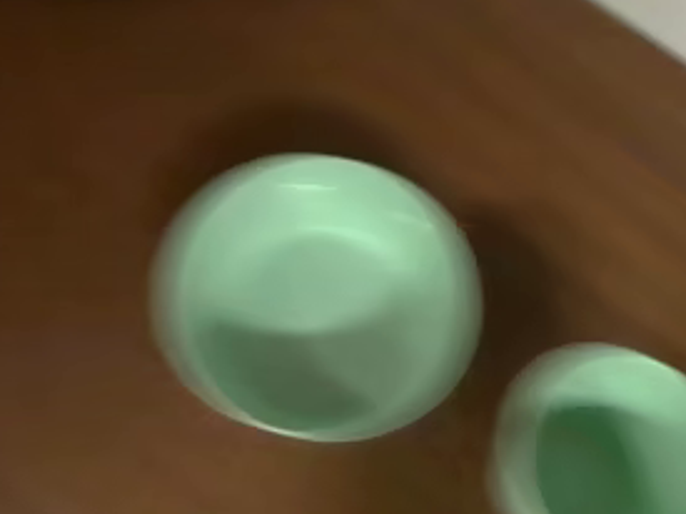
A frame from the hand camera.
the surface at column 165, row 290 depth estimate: 37.8 cm
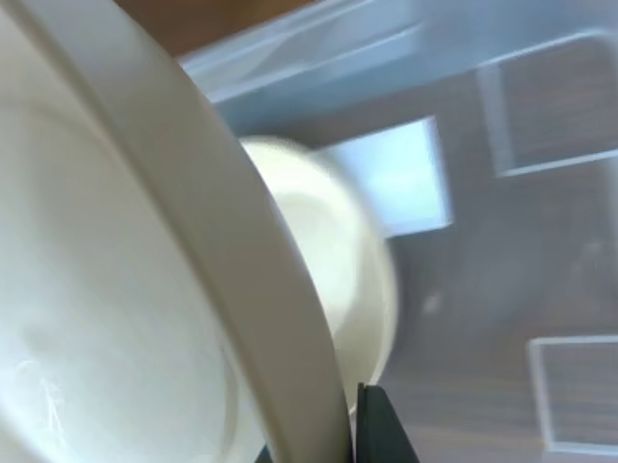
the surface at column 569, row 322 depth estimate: 31.6 cm
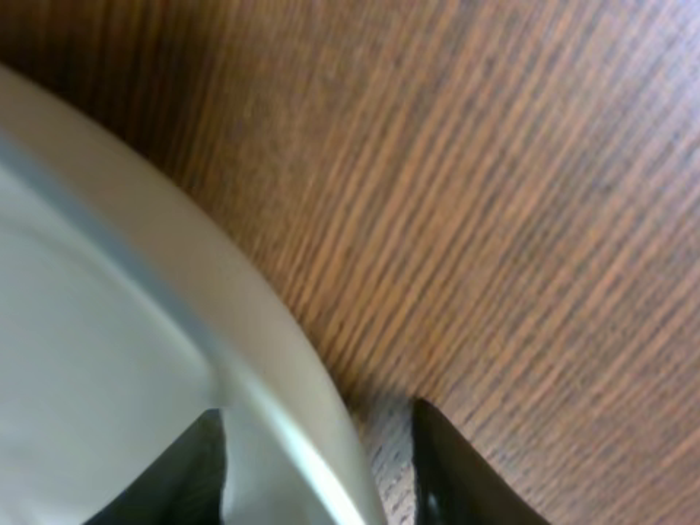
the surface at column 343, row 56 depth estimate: 7.1 cm
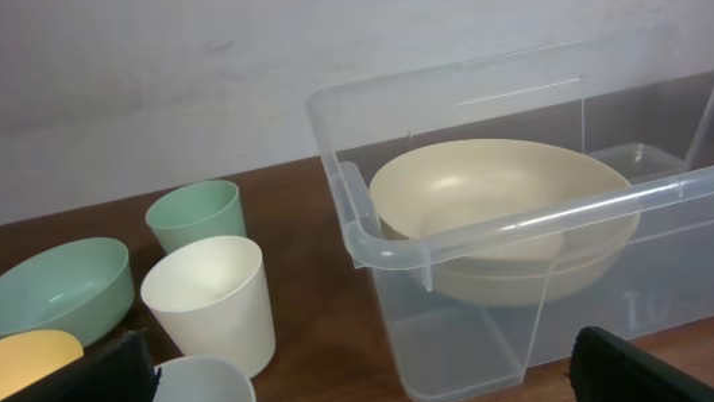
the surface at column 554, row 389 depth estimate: 26.7 cm
